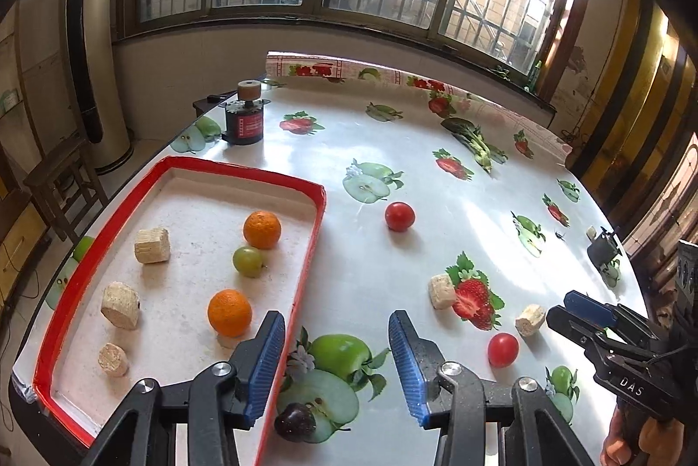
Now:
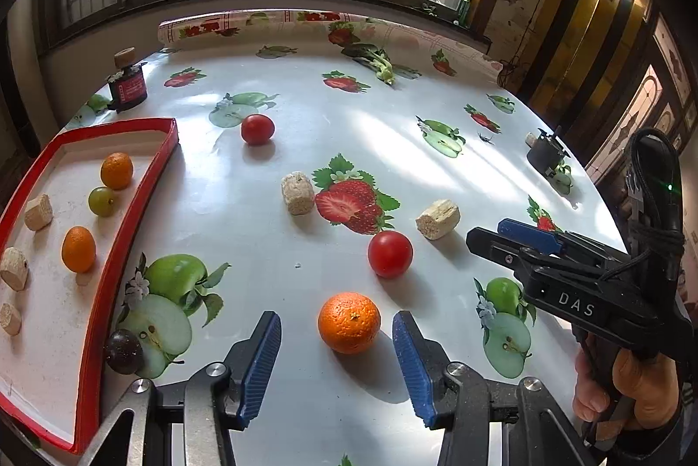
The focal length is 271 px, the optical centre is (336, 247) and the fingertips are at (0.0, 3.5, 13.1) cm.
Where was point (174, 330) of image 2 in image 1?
[342, 402]
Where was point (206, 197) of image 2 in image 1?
[361, 281]
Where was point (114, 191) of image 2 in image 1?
[260, 252]
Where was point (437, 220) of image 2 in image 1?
[532, 324]
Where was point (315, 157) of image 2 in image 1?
[446, 253]
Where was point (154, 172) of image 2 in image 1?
[313, 246]
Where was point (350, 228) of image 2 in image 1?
[473, 324]
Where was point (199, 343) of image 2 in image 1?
[364, 414]
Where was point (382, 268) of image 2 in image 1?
[497, 361]
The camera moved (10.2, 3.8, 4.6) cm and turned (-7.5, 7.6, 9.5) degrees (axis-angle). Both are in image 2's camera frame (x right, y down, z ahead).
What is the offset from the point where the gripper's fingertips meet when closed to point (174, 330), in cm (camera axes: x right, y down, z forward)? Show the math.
Same point in image 1: (342, 402)
Lens distortion: too large to triangulate
Depth by eye ≈ 14.6 cm
Right of the camera ≈ -10.4 cm
Down from the camera ≈ 5.3 cm
Offset = (right, down, depth) - fingertips = (-10.4, 5.3, 14.6) - (0.0, 3.5, 13.1) = (-10.4, 1.8, 1.5) cm
Between the fingers? no
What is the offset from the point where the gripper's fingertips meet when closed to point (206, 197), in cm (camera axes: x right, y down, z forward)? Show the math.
Same point in image 1: (361, 281)
Lens distortion: too large to triangulate
Depth by eye ≈ 20.7 cm
Right of the camera ≈ -11.0 cm
Down from the camera ≈ -4.2 cm
Offset = (right, down, depth) - fingertips = (-11.0, -4.2, 20.7) - (0.0, 3.5, 13.1) = (-11.0, -7.7, 7.6) cm
Between the fingers? no
